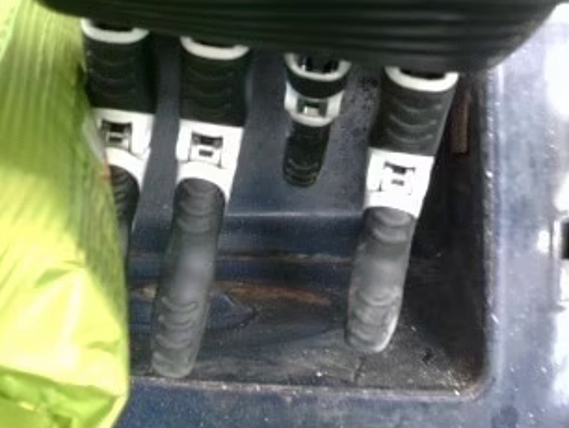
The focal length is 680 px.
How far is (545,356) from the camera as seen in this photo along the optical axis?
0.645ft

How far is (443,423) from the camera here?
205mm

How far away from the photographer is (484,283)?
0.662ft

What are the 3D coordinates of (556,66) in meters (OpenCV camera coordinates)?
(0.082, -0.044, 0.191)

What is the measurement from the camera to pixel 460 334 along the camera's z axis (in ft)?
0.711

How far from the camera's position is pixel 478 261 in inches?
8.05

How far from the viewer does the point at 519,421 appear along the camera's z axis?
0.654 feet

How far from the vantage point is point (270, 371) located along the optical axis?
23.5 centimetres

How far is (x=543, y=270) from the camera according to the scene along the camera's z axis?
196 millimetres

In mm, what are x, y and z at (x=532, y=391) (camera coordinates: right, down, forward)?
(76, 55, 198)

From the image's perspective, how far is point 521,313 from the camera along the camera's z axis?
19.8 cm
